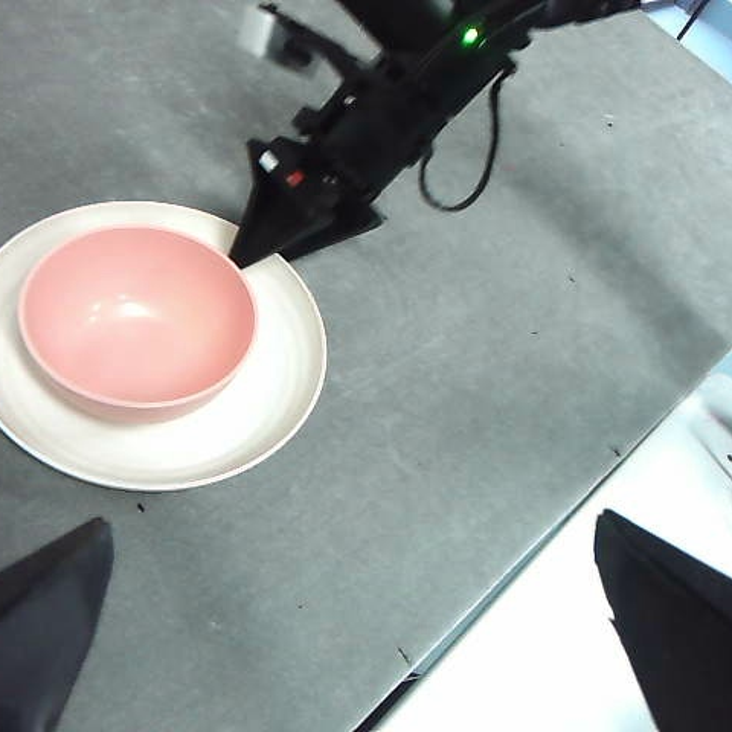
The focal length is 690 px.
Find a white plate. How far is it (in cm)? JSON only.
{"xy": [214, 443], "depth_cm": 39.9}
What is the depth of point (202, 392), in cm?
36.9
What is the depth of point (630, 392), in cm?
52.9
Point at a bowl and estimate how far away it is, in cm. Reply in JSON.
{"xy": [139, 316], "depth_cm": 42.9}
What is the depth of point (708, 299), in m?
0.625
